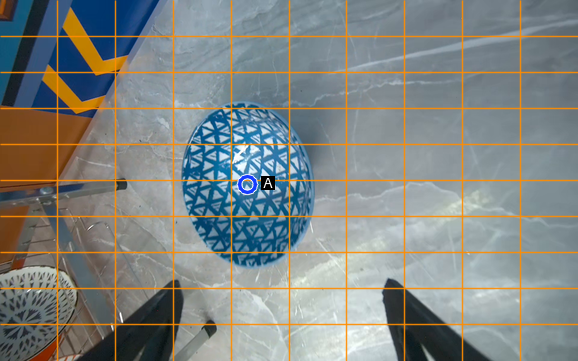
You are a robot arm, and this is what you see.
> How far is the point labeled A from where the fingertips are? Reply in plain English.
About 0.121 m.
